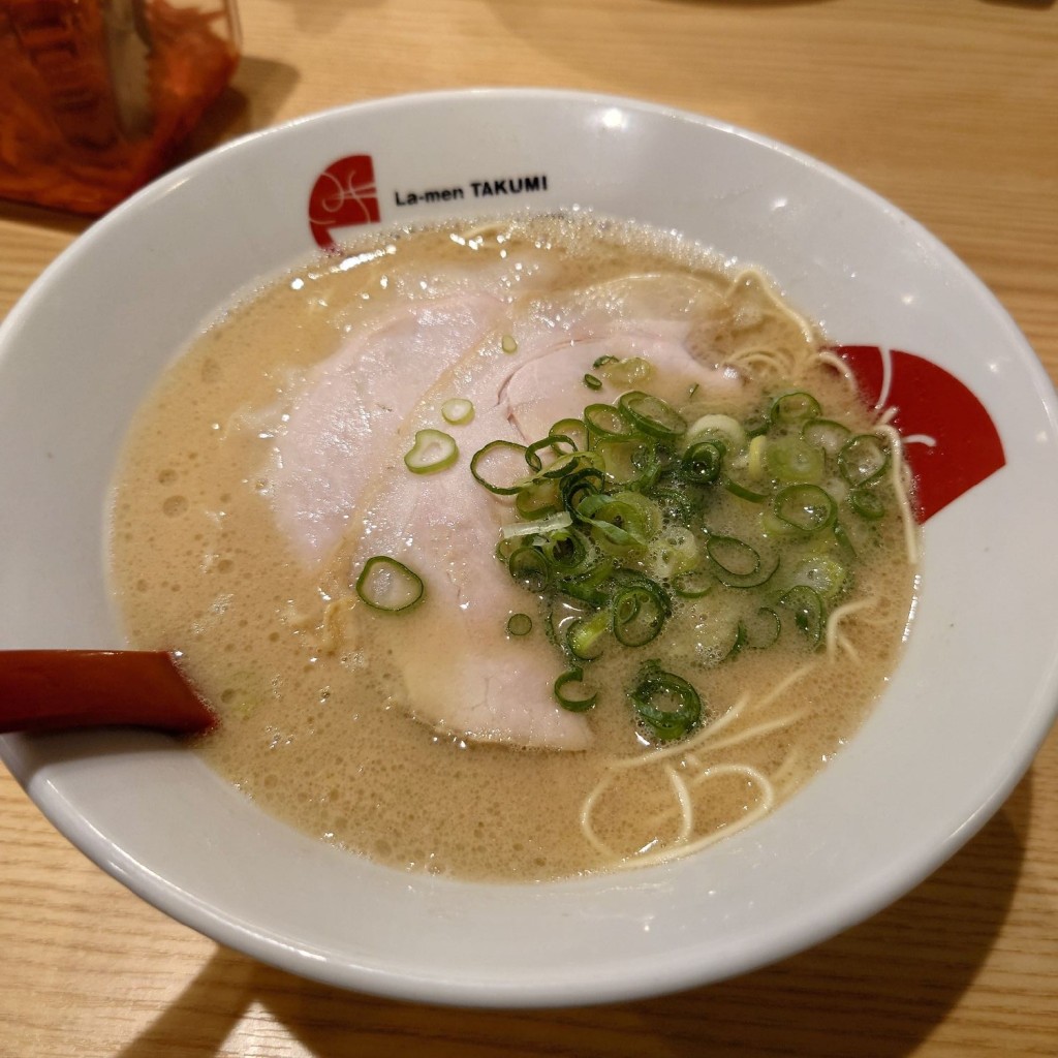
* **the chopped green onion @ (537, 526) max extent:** 1.5 cm
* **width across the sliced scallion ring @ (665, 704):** 1.5 cm
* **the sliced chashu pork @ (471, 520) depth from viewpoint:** 24.9 cm
